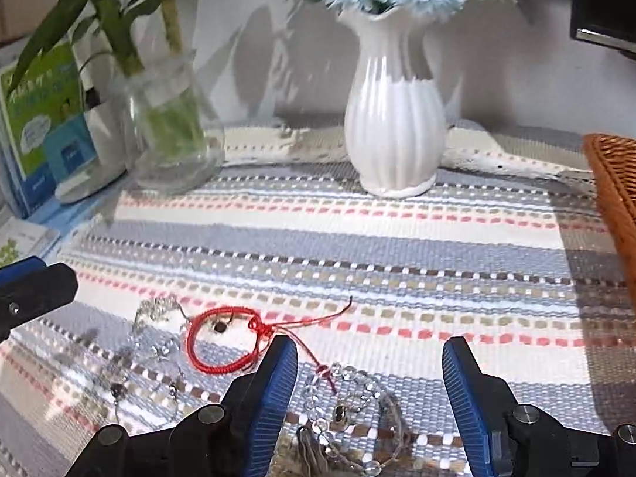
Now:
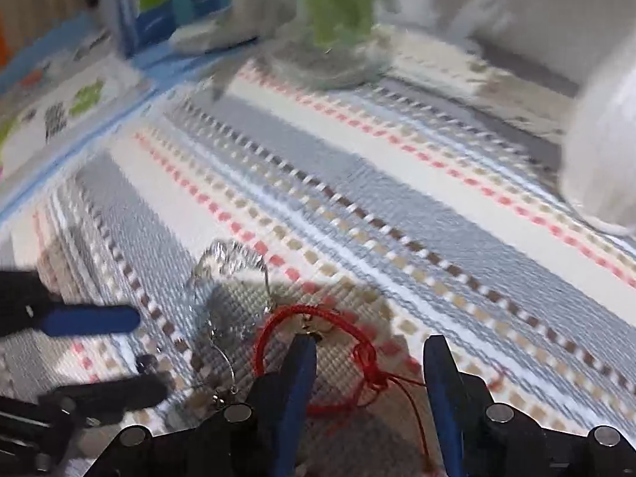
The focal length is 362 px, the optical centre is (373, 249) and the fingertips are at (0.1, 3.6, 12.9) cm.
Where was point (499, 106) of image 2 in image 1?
[306, 154]
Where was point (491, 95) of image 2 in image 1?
[299, 150]
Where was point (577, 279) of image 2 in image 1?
[388, 232]
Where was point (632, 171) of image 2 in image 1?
[391, 148]
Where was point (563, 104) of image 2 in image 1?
[342, 132]
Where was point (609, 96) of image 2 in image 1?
[356, 110]
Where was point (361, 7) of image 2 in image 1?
[190, 123]
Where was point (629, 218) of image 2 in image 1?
[414, 179]
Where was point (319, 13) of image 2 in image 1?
[163, 138]
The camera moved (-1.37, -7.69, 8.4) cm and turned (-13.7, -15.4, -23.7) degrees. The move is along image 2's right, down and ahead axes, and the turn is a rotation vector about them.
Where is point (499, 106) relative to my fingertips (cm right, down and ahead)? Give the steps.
In image 1: (306, 154)
Lens distortion: too large to triangulate
Depth by eye ≈ 27.8 cm
Right of the camera ≈ 10.8 cm
Down from the camera ≈ -12.2 cm
Offset = (right, down, depth) - fingertips = (10.8, -12.2, 27.8) - (0.1, 3.6, 12.9) = (10.7, -15.8, 14.9) cm
Between the fingers? no
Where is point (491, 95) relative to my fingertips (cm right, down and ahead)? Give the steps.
In image 1: (299, 150)
Lens distortion: too large to triangulate
Depth by eye ≈ 28.5 cm
Right of the camera ≈ 10.3 cm
Down from the camera ≈ -13.5 cm
Offset = (right, down, depth) - fingertips = (10.3, -13.5, 28.5) - (0.1, 3.6, 12.9) = (10.2, -17.1, 15.6) cm
Between the fingers? no
